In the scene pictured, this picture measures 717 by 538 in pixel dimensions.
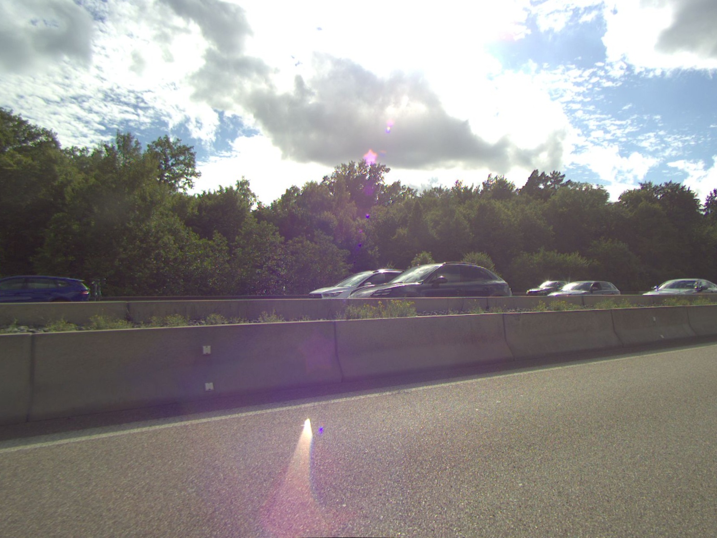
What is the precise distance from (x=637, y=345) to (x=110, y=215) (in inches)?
1221

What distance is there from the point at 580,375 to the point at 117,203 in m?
30.7

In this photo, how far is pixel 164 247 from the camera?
30.5 metres

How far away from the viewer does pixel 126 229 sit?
1129 inches

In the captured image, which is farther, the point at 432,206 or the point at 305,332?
the point at 432,206

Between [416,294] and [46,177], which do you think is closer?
[416,294]

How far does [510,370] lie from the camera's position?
6813mm

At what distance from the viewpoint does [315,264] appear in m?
37.9

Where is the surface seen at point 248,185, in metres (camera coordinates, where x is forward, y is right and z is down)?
(53.08, -13.36, -9.66)

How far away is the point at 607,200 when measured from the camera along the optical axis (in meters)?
80.4

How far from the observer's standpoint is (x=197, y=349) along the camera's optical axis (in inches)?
206

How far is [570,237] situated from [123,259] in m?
66.2

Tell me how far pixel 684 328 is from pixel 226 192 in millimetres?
42931

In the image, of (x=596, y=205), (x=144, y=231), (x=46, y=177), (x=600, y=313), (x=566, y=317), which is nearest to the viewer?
(x=566, y=317)

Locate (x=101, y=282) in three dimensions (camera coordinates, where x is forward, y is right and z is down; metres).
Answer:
(17.08, -10.08, 0.52)

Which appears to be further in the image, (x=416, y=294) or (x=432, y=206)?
(x=432, y=206)

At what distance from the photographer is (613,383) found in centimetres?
628

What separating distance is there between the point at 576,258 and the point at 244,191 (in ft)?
139

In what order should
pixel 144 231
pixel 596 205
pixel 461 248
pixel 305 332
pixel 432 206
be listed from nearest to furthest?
pixel 305 332, pixel 144 231, pixel 461 248, pixel 432 206, pixel 596 205

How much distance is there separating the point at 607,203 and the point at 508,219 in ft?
96.5

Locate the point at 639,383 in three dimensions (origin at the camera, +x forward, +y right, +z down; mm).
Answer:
(6180, 3899, 1530)

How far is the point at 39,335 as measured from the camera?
14.6 feet

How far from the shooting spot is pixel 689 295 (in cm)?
1474
